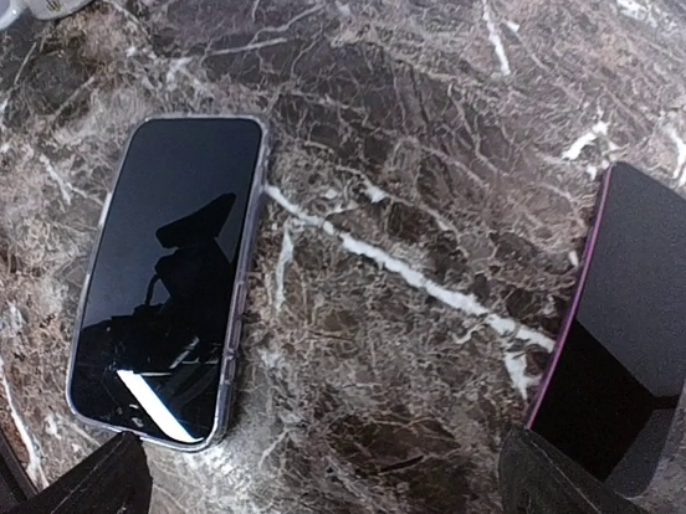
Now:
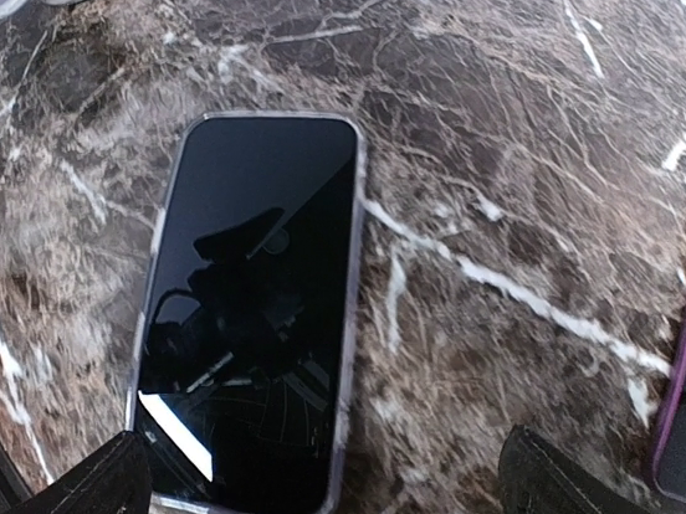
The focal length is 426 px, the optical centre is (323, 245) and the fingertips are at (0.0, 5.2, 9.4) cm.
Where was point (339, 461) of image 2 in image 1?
[224, 395]
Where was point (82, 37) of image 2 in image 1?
[64, 49]
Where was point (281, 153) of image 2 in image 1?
[201, 148]
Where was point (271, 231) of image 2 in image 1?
[190, 213]
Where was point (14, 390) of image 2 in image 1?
out of view
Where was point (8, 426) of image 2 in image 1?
out of view
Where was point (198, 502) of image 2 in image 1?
[116, 423]
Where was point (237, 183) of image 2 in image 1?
[167, 172]
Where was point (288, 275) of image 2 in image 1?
[197, 244]
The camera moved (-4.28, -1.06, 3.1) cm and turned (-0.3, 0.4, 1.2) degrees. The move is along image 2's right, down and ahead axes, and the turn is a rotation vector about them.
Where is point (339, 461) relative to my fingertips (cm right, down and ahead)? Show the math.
Match in image 1: (224, 395)
Lens distortion: significant, but it mostly cancels in the depth
Corrected for the turn = (224, 395) rotated by (0.3, -0.4, -1.2) degrees = (224, 395)
Disparity in x = 224 - 339 = -115 px
Pixels from centre = 224 - 323 = -99 px
Depth = (focal length × move right - pixels from centre × move ahead) / disparity = (426 × (-4.28) - (-99) × 3.1) / (-115) = (-1823.28 - (-306.9)) / (-115) = -1516.38 / (-115) = 13.2 cm
Right of the camera ≈ 0.5 cm
Down from the camera ≈ 7.4 cm
From the fingertips = (right, down, depth) - fingertips = (0.5, 7.4, 13.2) - (0.0, 5.2, 9.4) = (0.5, 2.2, 3.8) cm
Between the fingers? no
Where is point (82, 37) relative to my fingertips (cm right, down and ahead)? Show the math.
Match in image 1: (64, 49)
Lens distortion: too large to triangulate
Estimated depth ≈ 20.7 cm
Right of the camera ≈ -14.5 cm
Down from the camera ≈ -12.5 cm
From the fingertips = (right, down, depth) - fingertips = (-14.5, -12.5, 20.7) - (0.0, 5.2, 9.4) = (-14.5, -17.7, 11.3) cm
Between the fingers? no
